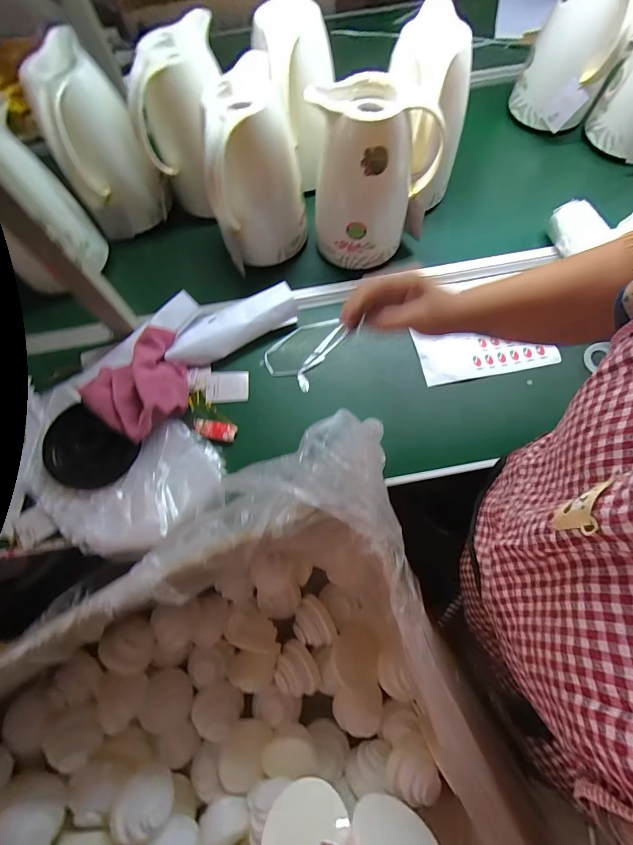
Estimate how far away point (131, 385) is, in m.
0.510
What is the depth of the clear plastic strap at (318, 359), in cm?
59.8
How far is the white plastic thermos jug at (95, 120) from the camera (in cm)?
60.6
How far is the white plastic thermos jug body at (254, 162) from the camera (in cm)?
56.7
